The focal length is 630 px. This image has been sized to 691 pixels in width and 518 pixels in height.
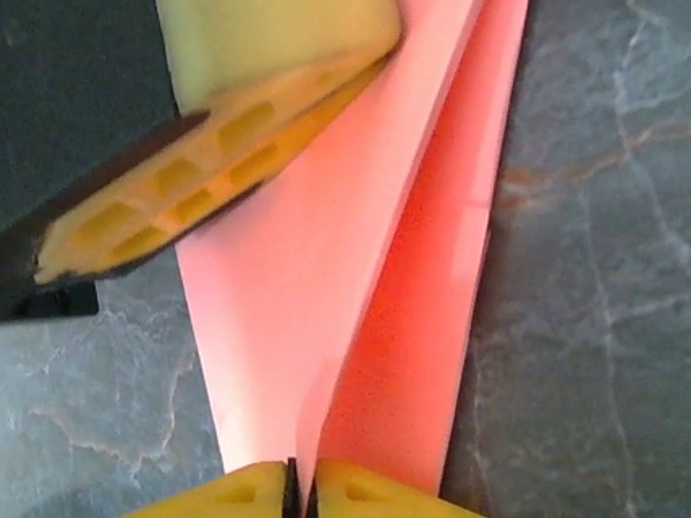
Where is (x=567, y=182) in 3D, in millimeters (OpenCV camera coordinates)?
(27, -9, 79)

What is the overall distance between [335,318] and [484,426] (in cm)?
3.0

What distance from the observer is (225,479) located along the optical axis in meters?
0.082

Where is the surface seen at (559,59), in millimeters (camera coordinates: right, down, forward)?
(27, -25, 81)

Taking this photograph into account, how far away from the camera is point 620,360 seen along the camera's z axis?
0.074 meters

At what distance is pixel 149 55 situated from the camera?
0.072m

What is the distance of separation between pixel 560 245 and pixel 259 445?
6.7 centimetres

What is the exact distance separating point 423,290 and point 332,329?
0.065 ft

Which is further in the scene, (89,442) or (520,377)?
(89,442)

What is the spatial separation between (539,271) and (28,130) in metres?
0.064

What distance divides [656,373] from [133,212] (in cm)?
7.0

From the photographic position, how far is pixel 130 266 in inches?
4.43

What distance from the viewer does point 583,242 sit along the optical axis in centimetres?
7.7

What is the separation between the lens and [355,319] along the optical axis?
0.101 meters

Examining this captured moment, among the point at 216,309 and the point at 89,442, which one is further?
the point at 89,442

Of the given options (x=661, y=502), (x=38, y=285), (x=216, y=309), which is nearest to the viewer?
(x=661, y=502)

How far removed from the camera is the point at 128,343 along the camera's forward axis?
6.31 inches

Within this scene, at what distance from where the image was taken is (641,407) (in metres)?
0.072

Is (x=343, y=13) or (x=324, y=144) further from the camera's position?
(x=324, y=144)

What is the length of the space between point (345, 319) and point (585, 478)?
0.042m

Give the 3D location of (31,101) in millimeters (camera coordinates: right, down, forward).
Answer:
(-37, -19, 72)

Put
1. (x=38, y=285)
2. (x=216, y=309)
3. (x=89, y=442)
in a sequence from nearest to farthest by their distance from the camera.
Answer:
1. (x=38, y=285)
2. (x=216, y=309)
3. (x=89, y=442)

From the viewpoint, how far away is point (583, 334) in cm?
7.7
